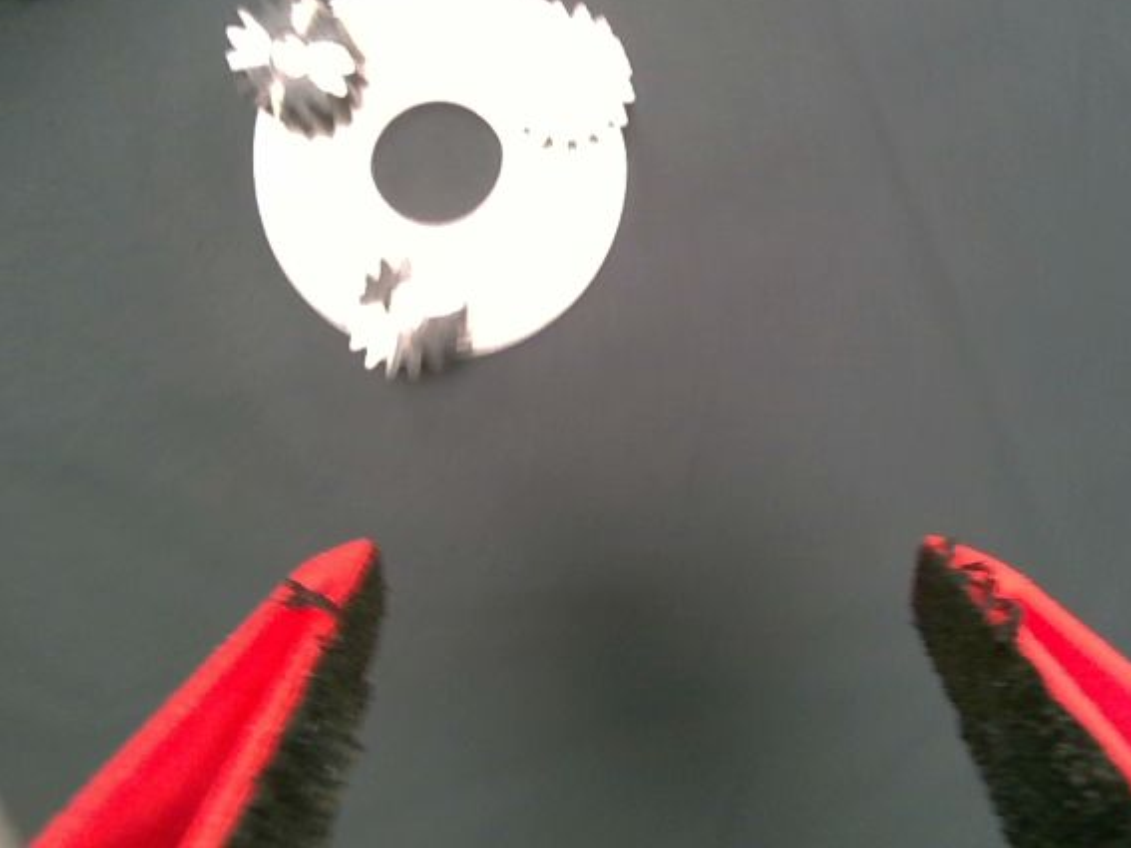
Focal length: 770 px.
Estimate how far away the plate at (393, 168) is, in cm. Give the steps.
Actual span ≈ 13.9 cm
Endpoints: (254, 168), (627, 168)
Apparent span = 627 - 254 = 373 px
Depth = focal length × actual span / apparent span = 770 × 13.9 / 373 = 28.7 cm
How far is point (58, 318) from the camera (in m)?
0.296
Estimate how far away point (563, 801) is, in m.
0.299
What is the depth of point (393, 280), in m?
0.281
